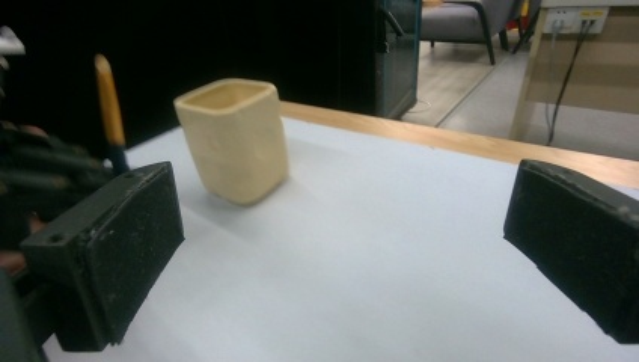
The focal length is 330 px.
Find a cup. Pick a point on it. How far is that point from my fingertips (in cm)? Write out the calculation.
Where the fingertips would meet: pixel (344, 199), depth ≈ 11.2 cm
Cup: pixel (226, 110), depth ≈ 29.2 cm
Ahead = object depth − fingertip depth = 29.2 − 11.2 = 18.0 cm
Right of the fingertips ≈ -9.1 cm
Down from the fingertips ≈ -6.9 cm
Straight-line distance = √(ahead² + right² + down²) = √(18.0² + (-9.1)² + (-6.9)²) = 21.3 cm
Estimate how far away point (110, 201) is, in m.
0.07
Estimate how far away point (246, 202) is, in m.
0.35
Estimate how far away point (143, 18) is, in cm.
90.3
